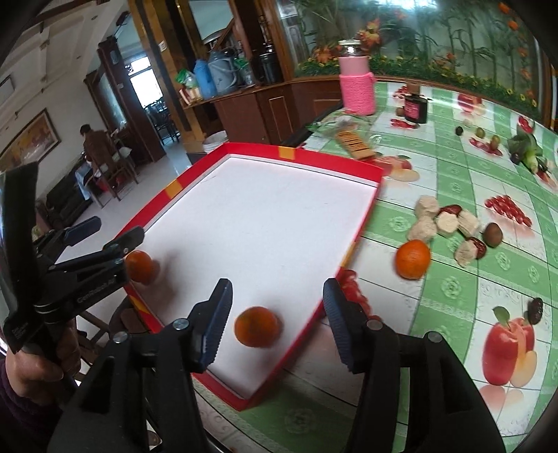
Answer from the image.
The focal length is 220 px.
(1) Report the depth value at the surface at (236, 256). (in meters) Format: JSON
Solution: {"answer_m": 0.205}
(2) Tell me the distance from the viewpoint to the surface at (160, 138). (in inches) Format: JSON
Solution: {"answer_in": 128.1}
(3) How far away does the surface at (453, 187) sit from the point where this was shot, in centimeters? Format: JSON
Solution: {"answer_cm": 20.5}
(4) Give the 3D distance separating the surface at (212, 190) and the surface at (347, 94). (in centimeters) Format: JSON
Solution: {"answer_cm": 36.6}
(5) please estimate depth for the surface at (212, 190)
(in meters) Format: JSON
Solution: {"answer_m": 0.293}
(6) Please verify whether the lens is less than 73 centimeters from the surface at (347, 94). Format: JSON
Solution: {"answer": true}
